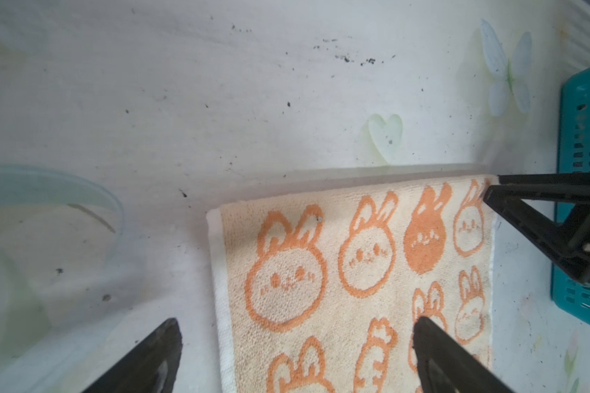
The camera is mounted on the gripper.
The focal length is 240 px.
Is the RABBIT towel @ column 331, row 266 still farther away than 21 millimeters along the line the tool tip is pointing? yes
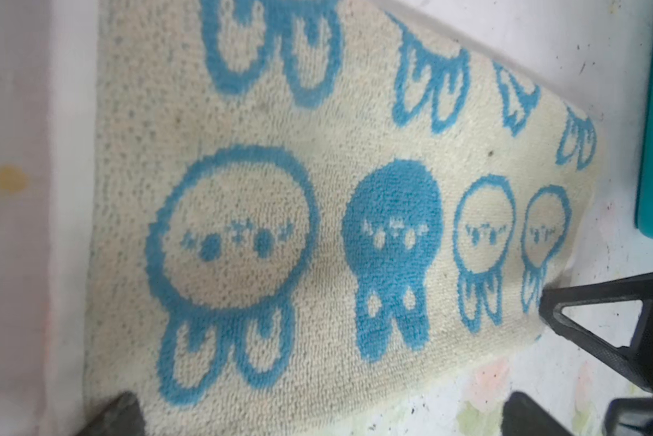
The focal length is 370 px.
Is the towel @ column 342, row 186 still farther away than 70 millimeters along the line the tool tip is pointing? no
